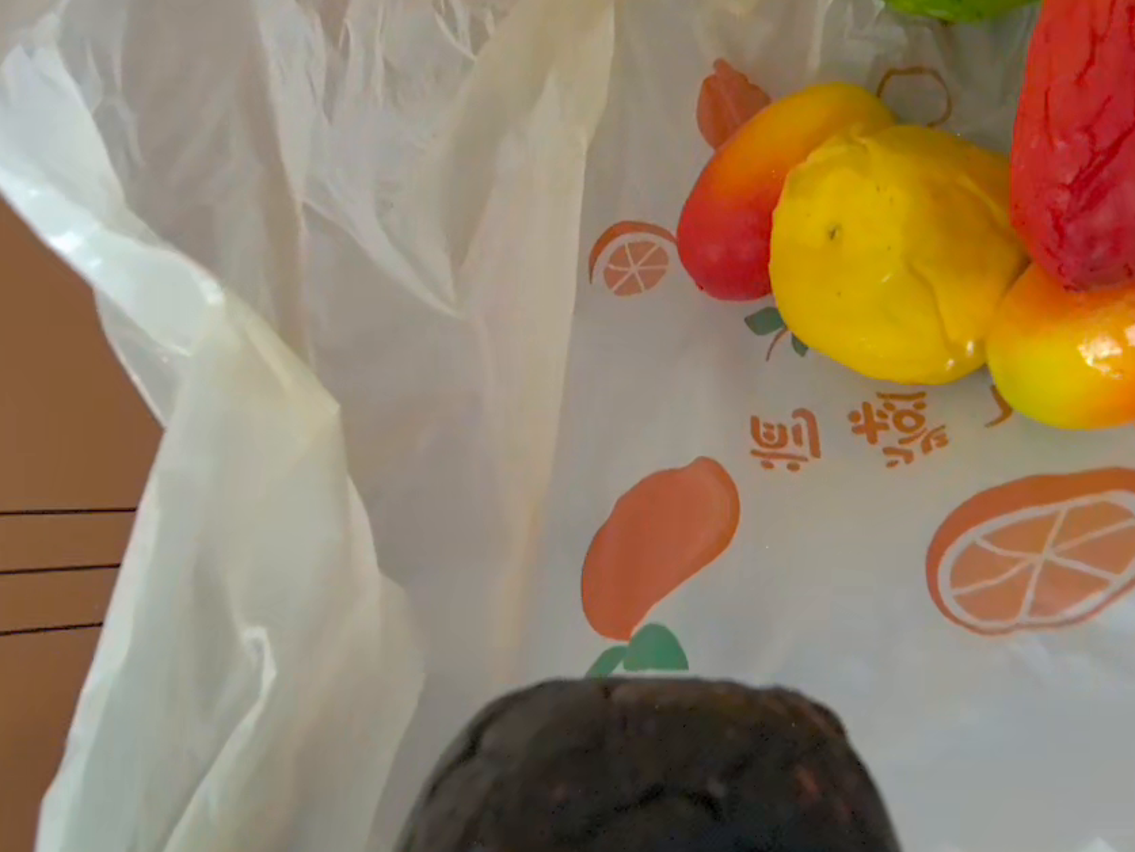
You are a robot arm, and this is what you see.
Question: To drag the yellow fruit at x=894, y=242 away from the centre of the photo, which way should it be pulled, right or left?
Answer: Right

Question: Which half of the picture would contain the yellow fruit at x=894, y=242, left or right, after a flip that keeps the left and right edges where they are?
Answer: Right

